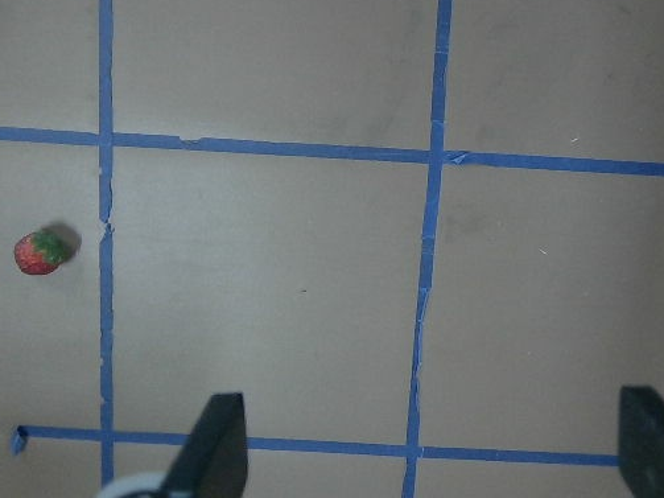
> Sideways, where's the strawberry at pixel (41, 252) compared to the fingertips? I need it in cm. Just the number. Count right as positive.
-26
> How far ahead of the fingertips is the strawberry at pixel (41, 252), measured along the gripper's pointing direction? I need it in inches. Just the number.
11
